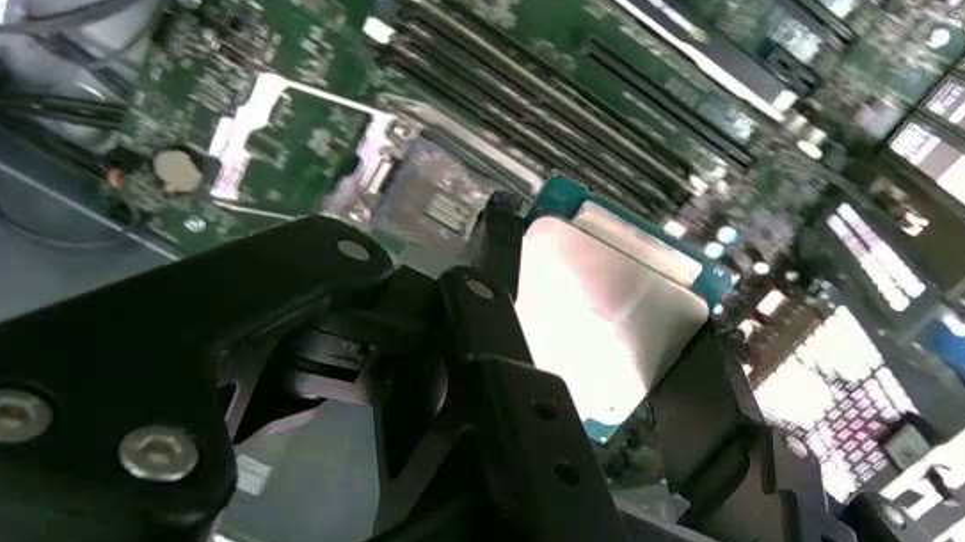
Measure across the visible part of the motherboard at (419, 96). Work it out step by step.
True size ≈ 34.4 cm
Opposite edges: (134, 96), (923, 96)
Size in the image = 923 − 134 = 789 px
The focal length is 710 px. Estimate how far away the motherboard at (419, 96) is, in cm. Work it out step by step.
Distance = focal length × true size / size in the image = 710 × 34.4 / 789 = 31.0 cm
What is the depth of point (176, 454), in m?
0.064
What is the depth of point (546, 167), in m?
0.319
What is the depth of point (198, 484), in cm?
6.3
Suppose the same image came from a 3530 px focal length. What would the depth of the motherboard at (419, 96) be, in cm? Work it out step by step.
Distance = focal length × true size / size in the image = 3530 × 34.4 / 789 = 153.9 cm
